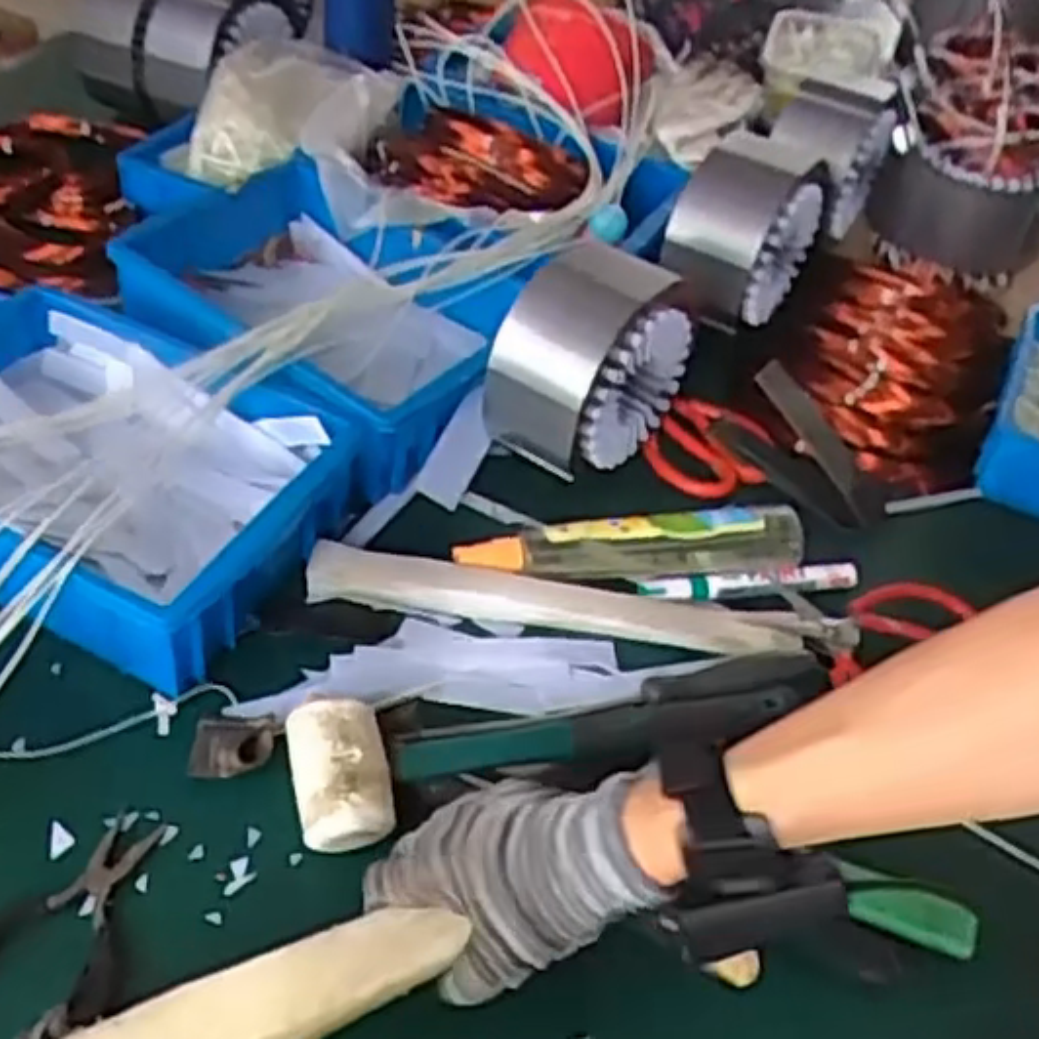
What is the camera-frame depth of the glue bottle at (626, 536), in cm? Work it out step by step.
Opposite edges: (451, 558), (804, 536)
True size across the line of sight ~ 23.0 cm
Size in pixels = sqrt((804 - 451)**2 + (558 - 536)**2) = 354 px
Focal length ~ 1200 px
Distance from the camera = focal length * true size / size in pixels = 1200 * 23.0 / 354 = 78.0 cm
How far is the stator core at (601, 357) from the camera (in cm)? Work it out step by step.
Opposite edges: (639, 258), (537, 461)
True size across the line of sight ~ 15.2 cm
Size in pixels = sqrt((639 - 537)**2 + (461 - 258)**2) = 227 px
Distance from the camera = focal length * true size / size in pixels = 1200 * 15.2 / 227 = 80.4 cm
